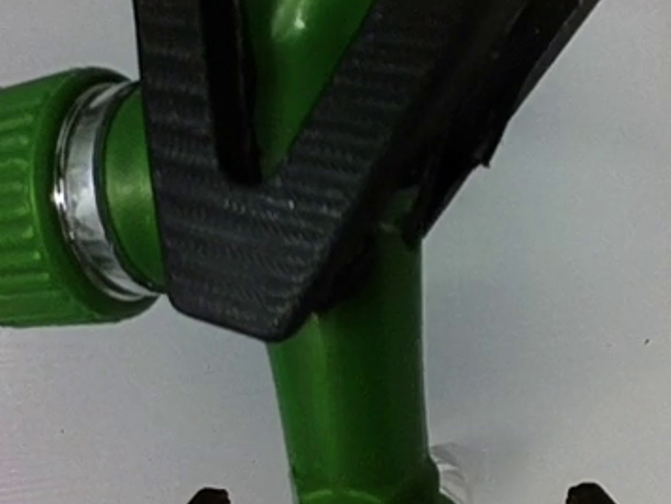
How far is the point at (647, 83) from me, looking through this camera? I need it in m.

Around 0.462 meters

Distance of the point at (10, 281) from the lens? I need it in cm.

Around 7.6 centimeters

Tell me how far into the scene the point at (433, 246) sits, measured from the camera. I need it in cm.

Around 38.2 centimeters

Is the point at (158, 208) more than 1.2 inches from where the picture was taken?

Yes

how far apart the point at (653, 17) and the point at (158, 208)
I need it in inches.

Around 20.8 inches

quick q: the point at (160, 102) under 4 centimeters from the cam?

No

